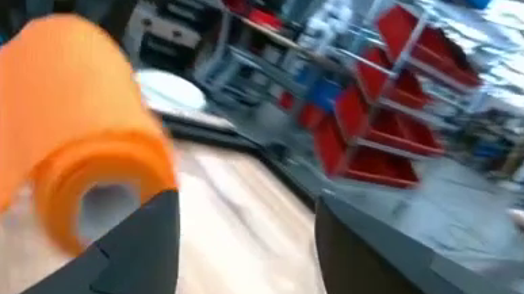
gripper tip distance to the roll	46mm.
